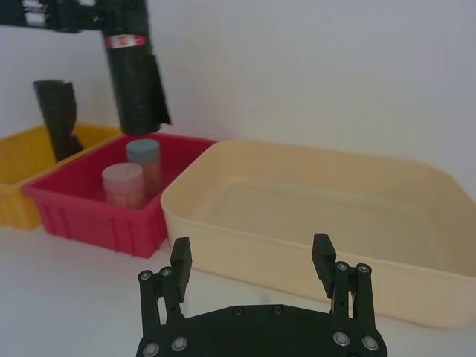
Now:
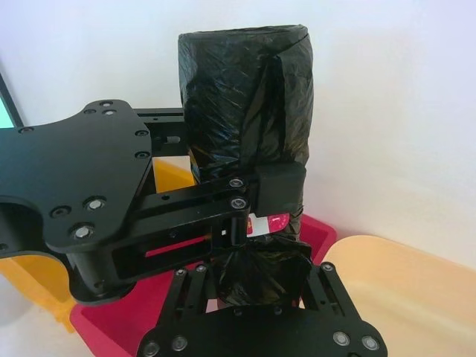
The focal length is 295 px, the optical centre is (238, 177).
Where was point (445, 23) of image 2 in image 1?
out of view
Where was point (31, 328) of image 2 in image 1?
out of view
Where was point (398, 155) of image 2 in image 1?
[243, 78]
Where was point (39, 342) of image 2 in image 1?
out of view
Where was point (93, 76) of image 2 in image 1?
[12, 56]
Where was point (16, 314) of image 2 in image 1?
out of view
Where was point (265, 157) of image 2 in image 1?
out of view
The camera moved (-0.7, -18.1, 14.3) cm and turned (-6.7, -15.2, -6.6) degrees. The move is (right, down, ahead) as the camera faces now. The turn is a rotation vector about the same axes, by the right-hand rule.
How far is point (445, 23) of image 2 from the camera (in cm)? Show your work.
Match in image 1: out of view, so can't triangulate
Depth ≈ 22.0 cm
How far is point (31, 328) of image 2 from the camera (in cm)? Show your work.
Match in image 1: out of view, so can't triangulate
Depth ≈ 32.6 cm
